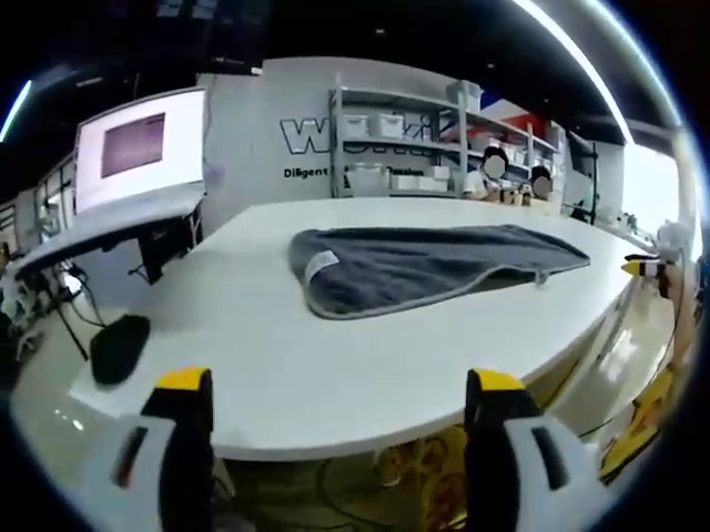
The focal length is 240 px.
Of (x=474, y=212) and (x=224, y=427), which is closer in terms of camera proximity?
(x=224, y=427)

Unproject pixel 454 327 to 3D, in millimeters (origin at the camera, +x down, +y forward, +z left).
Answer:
(61, 209, -104)

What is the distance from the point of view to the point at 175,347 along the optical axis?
17.5 centimetres

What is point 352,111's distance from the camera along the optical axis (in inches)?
95.37

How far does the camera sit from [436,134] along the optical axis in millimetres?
2731

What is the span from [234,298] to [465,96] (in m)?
3.235

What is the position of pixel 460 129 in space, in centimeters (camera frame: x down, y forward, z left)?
(-160.9, 216.5, -131.8)

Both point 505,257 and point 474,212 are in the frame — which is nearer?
point 505,257

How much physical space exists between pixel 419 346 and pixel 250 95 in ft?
10.042

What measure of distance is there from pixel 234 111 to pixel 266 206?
6.780ft

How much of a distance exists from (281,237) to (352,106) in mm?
2666

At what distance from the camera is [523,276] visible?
294 mm

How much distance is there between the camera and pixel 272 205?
107.8 cm

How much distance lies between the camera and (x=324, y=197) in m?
2.811

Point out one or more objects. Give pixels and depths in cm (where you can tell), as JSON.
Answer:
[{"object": "small white label", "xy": [322, 263], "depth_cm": 27.9}, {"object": "wall screen", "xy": [139, 144]}, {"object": "table", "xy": [276, 377], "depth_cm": 15.8}, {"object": "towel", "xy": [433, 263], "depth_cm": 32.2}]

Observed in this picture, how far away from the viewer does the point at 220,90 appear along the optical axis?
73.16 inches

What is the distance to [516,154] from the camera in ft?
8.320

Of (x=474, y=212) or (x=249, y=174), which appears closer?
(x=474, y=212)
